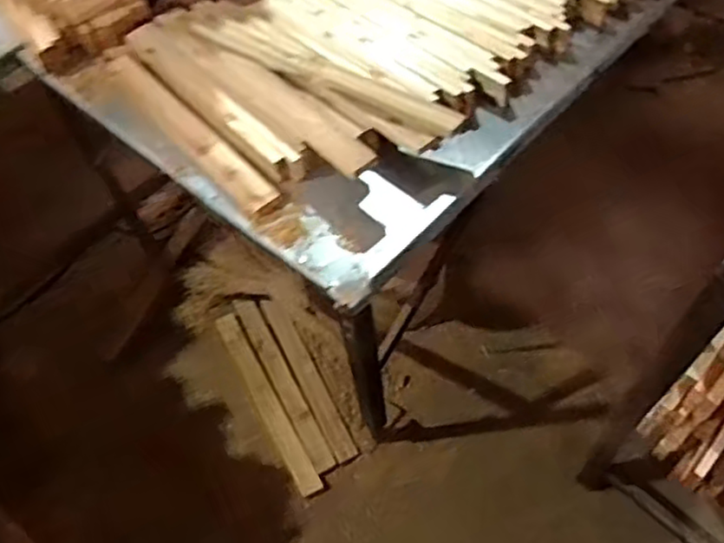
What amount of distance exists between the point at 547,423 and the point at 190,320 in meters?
0.910

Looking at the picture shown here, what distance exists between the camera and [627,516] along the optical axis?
1.346 meters

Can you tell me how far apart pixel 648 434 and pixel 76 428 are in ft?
3.618

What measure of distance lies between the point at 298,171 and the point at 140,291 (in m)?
0.759

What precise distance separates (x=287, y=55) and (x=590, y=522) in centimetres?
108.3

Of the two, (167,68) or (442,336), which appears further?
(442,336)

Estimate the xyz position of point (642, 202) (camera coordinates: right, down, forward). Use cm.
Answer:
(67.4, -16.5, 160.1)

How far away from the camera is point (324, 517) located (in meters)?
1.425

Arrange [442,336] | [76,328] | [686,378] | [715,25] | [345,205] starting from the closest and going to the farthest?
[686,378] → [345,205] → [76,328] → [442,336] → [715,25]

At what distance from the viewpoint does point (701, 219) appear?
158.3 cm

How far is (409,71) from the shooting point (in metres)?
1.184

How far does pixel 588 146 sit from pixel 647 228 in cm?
24.5

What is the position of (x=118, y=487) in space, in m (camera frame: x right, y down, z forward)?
(-0.500, 0.444, 1.393)

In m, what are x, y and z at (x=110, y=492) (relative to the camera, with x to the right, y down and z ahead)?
(-0.512, 0.450, 1.384)

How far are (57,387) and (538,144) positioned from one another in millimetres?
1250

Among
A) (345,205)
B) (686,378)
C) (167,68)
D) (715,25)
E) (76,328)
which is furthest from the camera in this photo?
(715,25)

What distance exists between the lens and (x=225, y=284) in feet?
5.715

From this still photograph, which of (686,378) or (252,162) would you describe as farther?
(252,162)

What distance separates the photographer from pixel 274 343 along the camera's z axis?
166.8 centimetres

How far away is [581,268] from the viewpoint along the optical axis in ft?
5.803

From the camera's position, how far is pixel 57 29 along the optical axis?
4.212ft

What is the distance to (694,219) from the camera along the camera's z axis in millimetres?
1581

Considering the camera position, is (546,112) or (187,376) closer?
(546,112)
